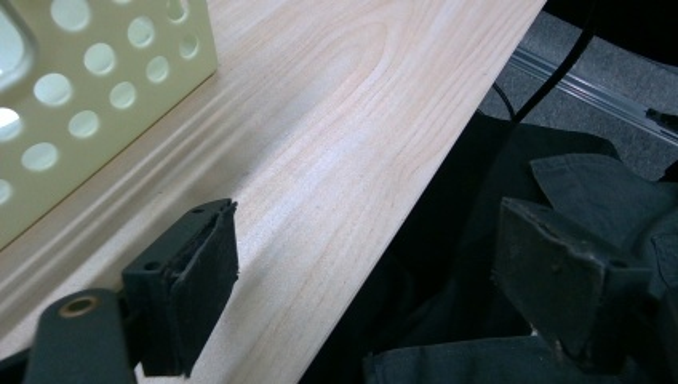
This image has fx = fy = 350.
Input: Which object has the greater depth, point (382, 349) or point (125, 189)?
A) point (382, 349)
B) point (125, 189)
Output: A
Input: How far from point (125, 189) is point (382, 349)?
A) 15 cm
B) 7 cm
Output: A
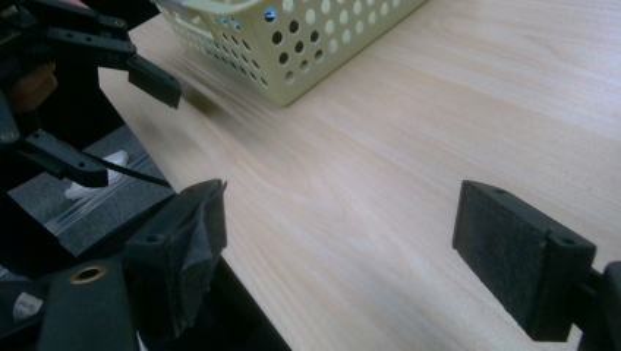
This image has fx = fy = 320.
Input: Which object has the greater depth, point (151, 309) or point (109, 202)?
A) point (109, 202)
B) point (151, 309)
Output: A
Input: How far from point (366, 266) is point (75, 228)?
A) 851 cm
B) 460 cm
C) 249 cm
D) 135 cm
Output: D
